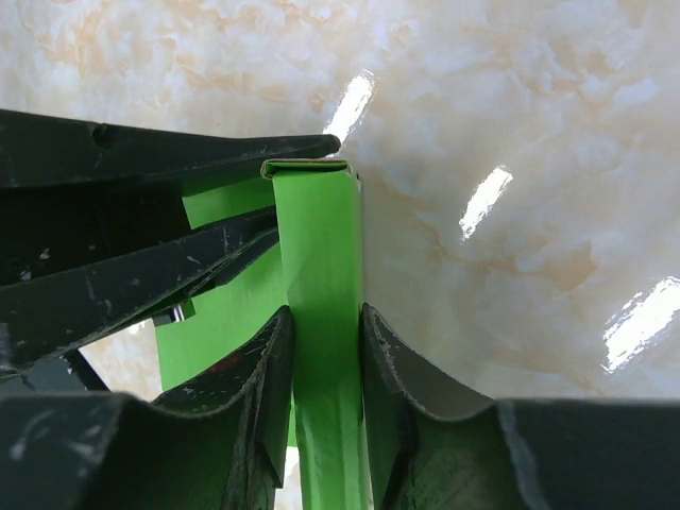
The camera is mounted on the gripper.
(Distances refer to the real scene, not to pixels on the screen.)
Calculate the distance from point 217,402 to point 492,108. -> 152 mm
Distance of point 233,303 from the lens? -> 218 mm
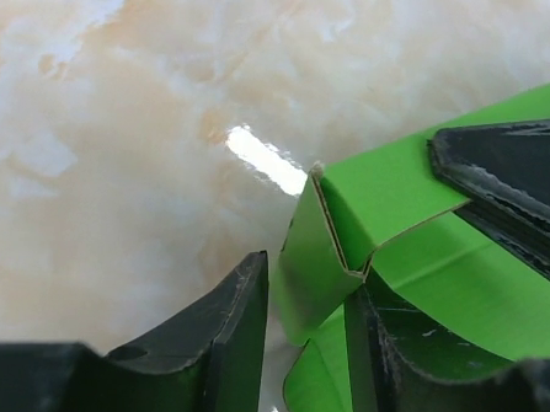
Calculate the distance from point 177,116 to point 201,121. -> 8 mm
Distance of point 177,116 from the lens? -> 173 mm
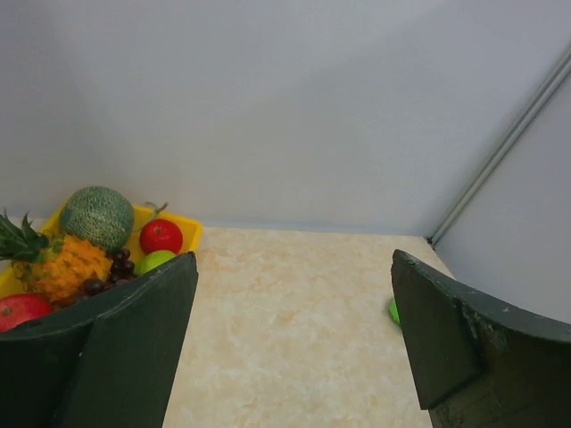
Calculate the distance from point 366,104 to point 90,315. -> 706 mm
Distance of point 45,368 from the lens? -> 60 mm
